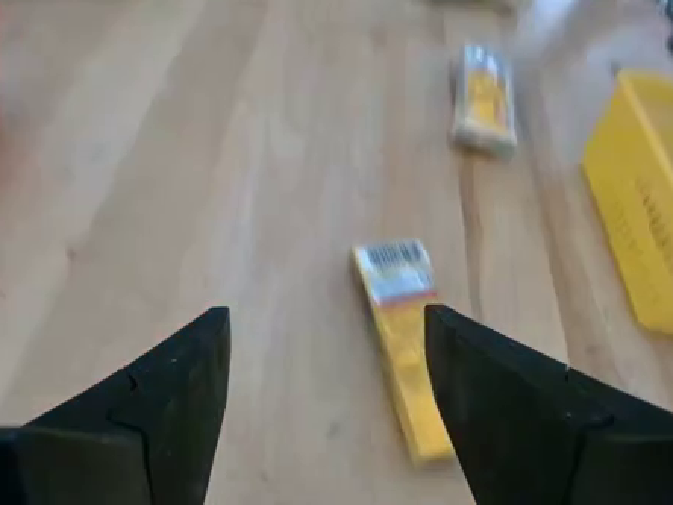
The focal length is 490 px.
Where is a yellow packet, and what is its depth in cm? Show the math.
Pixel: (393, 267)
Edge pixels: (387, 243), (440, 457)
Size in pixels = sqrt((440 - 387)^2 + (457 - 243)^2) = 220 px
Actual size ≈ 9.3 cm
Distance = focal length * actual size / size in pixels = 490 * 9.3 / 220 = 20.7 cm
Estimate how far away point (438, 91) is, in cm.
34.0
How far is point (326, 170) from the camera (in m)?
0.279
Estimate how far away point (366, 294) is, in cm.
23.9
